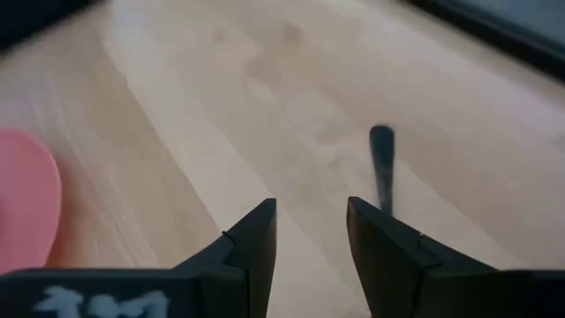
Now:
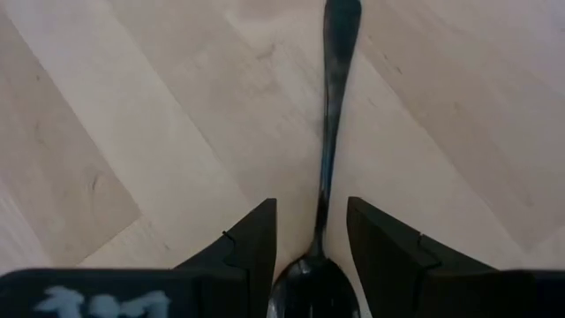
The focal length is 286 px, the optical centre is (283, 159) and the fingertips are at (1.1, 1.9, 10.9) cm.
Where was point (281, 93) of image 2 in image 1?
[346, 189]
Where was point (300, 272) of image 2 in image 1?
out of view
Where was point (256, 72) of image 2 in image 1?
[328, 176]
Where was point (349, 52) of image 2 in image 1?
[390, 159]
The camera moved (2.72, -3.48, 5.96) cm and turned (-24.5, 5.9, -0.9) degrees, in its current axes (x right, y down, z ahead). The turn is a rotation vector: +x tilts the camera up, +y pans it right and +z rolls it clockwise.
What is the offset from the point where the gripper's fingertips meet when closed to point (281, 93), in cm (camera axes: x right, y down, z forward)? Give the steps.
Same point in image 1: (346, 189)
Lens distortion: small
With the camera's turn undone = (346, 189) rotated by (24.5, -5.9, 0.9) degrees = (318, 65)
Parallax in x = 318 - 281 = 37 px
Pixels from centre = 318 - 283 = 35 px
Depth = (focal length * move right - pixels from centre * move ahead) / parallax = (286 * 2.72 - 35 * 5.96) / 37 = (777.92 - 208.6) / 37 = 569.32 / 37 = 15.4 cm
Right of the camera = (x - centre x) * depth / focal length = (281 - 283) * 15.4 / 286 = -0.1 cm
Down from the camera = (y - centre y) * depth / focal length = (93 - 159) * 15.4 / 286 = -3.6 cm
Offset = (right, down, depth) - fingertips = (-0.1, -3.6, 15.4) - (1.1, 1.9, 10.9) = (-1.2, -5.5, 4.5) cm
Would closing now pinch that exact spot? no
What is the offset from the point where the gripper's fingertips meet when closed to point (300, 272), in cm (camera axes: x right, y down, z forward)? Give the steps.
Same point in image 1: out of view, so can't triangulate
Estimated depth ≈ 13.5 cm
Right of the camera = (x - centre x) * depth / focal length = (300 - 283) * 13.5 / 286 = 0.8 cm
Down from the camera = (y - centre y) * depth / focal length = (272 - 159) * 13.5 / 286 = 5.3 cm
Offset = (right, down, depth) - fingertips = (0.8, 5.3, 13.5) - (1.1, 1.9, 10.9) = (-0.3, 3.4, 2.6) cm
Would closing now pinch that exact spot? no
